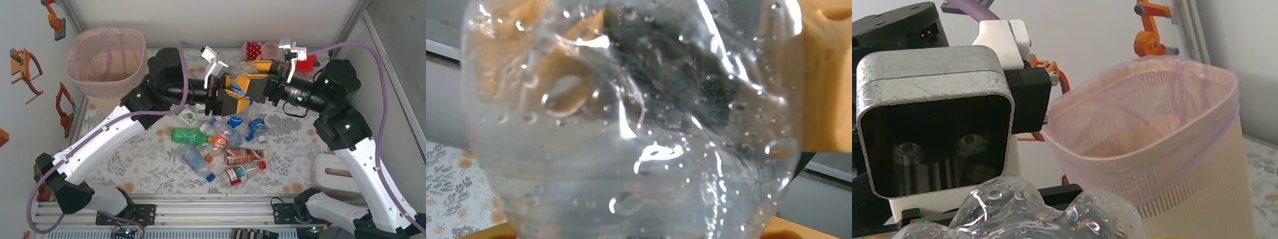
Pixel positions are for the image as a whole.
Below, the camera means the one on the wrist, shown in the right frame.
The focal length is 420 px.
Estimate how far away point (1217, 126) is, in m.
0.508
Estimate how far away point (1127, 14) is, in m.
0.857
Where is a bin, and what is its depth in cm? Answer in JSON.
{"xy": [1149, 130], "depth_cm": 74.0}
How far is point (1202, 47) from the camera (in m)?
0.910
